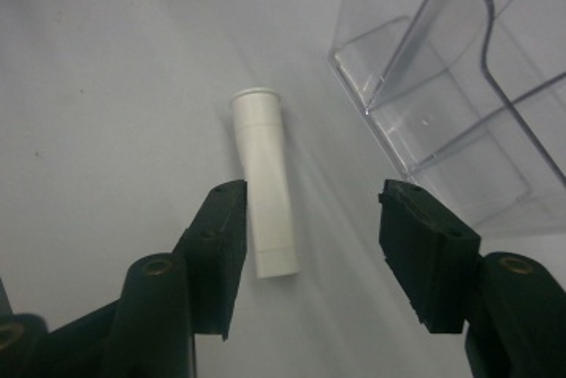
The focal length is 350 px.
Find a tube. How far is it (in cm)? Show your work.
Location: (265, 183)
Endpoints: (253, 89), (278, 275)
Size in pixels = √((278 − 253)² + (275 − 89)²) = 188 px
True size ≈ 8.8 cm
Depth = focal length × true size ÷ size in pixels = 350 × 8.8 ÷ 188 = 16.4 cm
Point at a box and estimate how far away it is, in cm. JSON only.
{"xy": [495, 116], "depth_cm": 19.0}
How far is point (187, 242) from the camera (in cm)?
7.2
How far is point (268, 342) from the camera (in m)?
0.165
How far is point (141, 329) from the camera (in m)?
0.053
